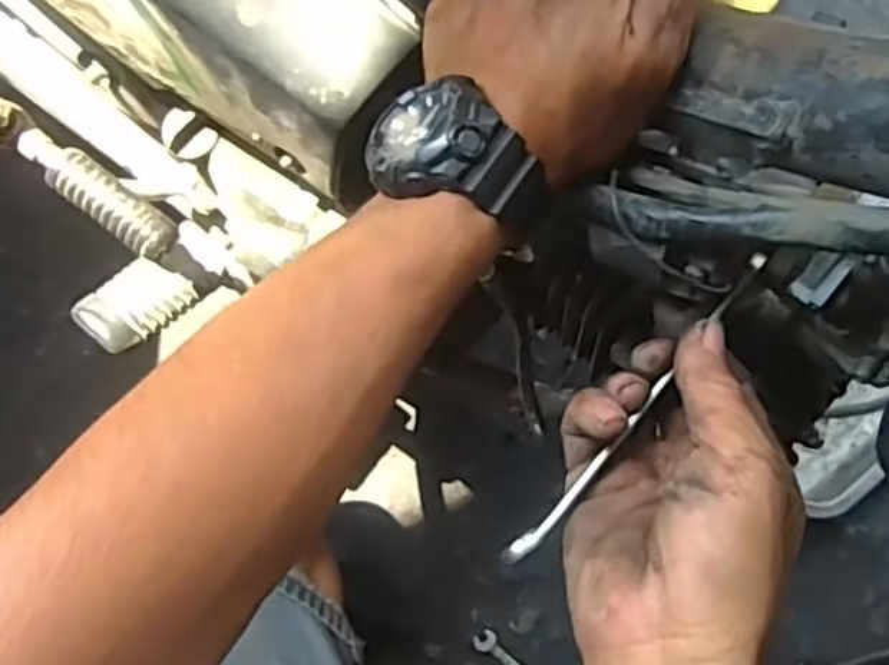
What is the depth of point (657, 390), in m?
0.325
